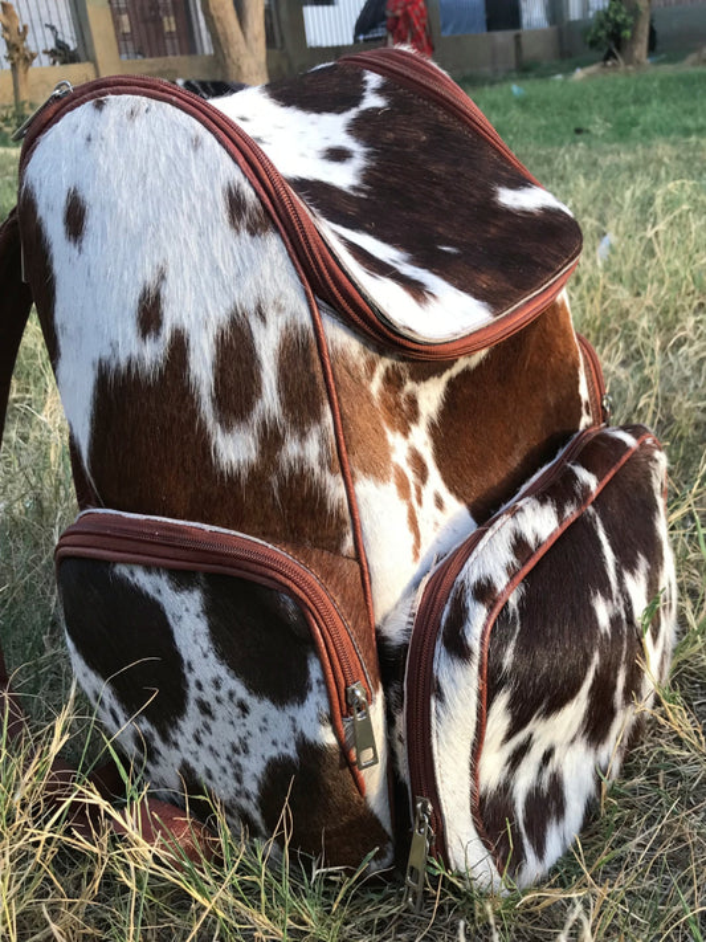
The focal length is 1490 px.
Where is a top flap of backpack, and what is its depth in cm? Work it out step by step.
Position in the image: (413, 200)
Endpoints: (284, 81), (535, 314)
Size in pixels = √((535 - 284)² + (314 - 81)²) = 342 px
True size ≈ 14.7 cm
Depth = focal length · true size / size in pixels = 1490 · 14.7 / 342 = 64.0 cm
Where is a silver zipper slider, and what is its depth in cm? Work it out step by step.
Position in the image: (419, 855)
Endpoints: (412, 909), (425, 798)
Size in pixels = √((425 - 412)² + (909 - 798)²) = 112 px
True size ≈ 4.3 cm
Depth = focal length · true size / size in pixels = 1490 · 4.3 / 112 = 57.2 cm
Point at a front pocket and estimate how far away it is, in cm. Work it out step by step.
Position in the image: (535, 661)
Endpoints: (412, 896), (631, 427)
Size in pixels = √((631 - 412)² + (896 - 427)²) = 518 px
True size ≈ 20.3 cm
Depth = focal length · true size / size in pixels = 1490 · 20.3 / 518 = 58.4 cm
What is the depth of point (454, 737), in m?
0.554
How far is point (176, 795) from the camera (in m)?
0.603
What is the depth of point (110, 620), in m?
0.579
